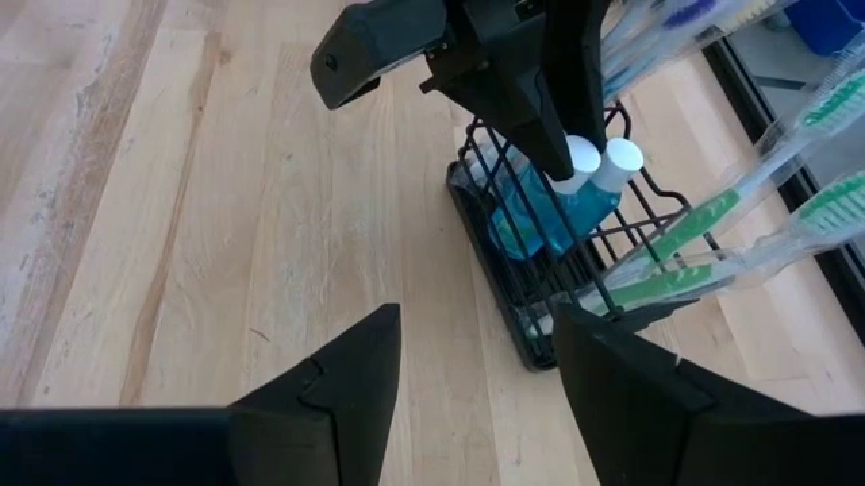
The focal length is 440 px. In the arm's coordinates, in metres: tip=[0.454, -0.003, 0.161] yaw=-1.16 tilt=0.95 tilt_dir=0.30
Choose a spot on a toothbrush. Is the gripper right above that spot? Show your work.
Toothbrush: pixel (827, 222)
Where the gripper would land: (409, 432)
Gap right in the picture ~ 0.111 m
Gap up in the picture ~ 0.036 m
Picture right, in the arm's axes = (cos(yaw), sin(yaw)) = (cos(-1.16), sin(-1.16)) = (0.399, -0.917)
Picture up, in the arm's axes = (-sin(yaw), cos(yaw)) = (0.917, 0.399)
Move = gap right * picture right + gap up * picture up = 0.111 * (0.399, -0.917) + 0.036 * (0.917, 0.399) = (0.077, -0.087) m
New position = tip + move = (0.454, -0.003) + (0.077, -0.087) = (0.531, -0.090) m
Length of the move = sqrt(0.077**2 + (-0.087)**2) = 0.116 m
Lined up (within 0.02 m)? 0.116 >= 0.02, so no
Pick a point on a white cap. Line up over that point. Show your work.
White cap: pixel (623, 155)
Where the gripper would land: (409, 432)
Gap right in the picture ~ 0.096 m
Gap up in the picture ~ 0.120 m
Picture right, in the arm's axes = (cos(yaw), sin(yaw)) = (cos(-1.16), sin(-1.16)) = (0.399, -0.917)
Picture up, in the arm's axes = (-sin(yaw), cos(yaw)) = (0.917, 0.399)
Move = gap right * picture right + gap up * picture up = 0.096 * (0.399, -0.917) + 0.120 * (0.917, 0.399) = (0.148, -0.040) m
New position = tip + move = (0.454, -0.003) + (0.148, -0.040) = (0.602, -0.043) m
Length of the move = sqrt(0.148**2 + (-0.040)**2) = 0.153 m
Lined up to begin with (within 0.02 m)? 0.153 >= 0.02, so no
